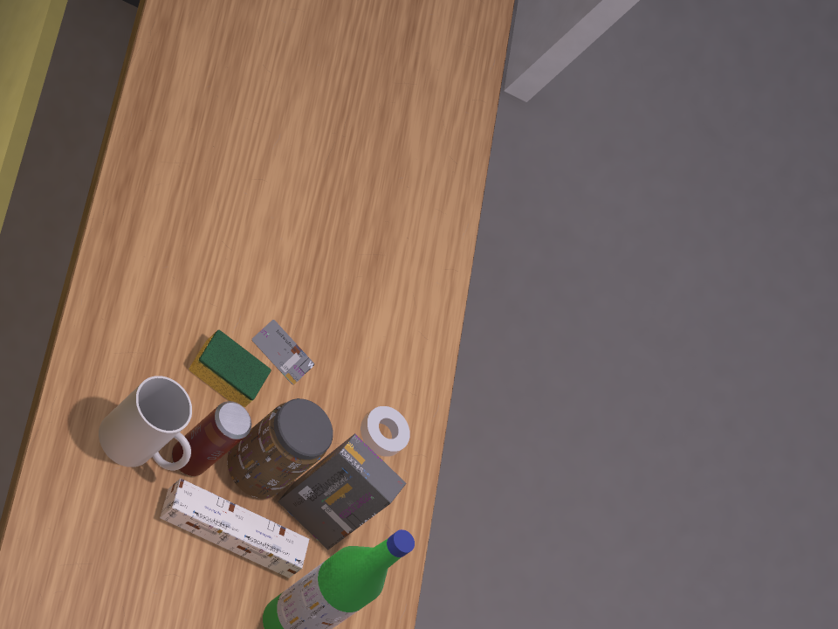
Judging by eye, the spot at (195, 505) is 3.35 m from the camera.
The camera sees the box @ (234, 528) at a depth of 3.37 m.
The mug @ (147, 424) has a depth from the camera of 3.28 m.
